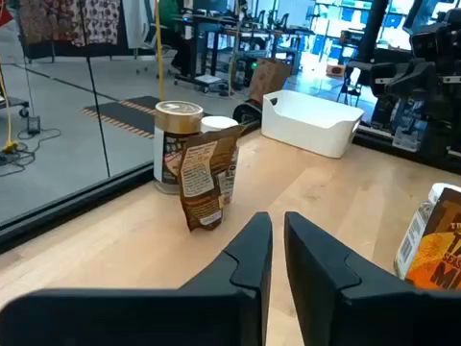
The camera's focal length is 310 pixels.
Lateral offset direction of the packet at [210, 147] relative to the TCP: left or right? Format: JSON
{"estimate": "left"}
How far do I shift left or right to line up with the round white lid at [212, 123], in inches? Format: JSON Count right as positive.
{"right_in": -2.0}
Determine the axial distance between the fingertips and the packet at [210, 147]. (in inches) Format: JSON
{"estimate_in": 8.8}
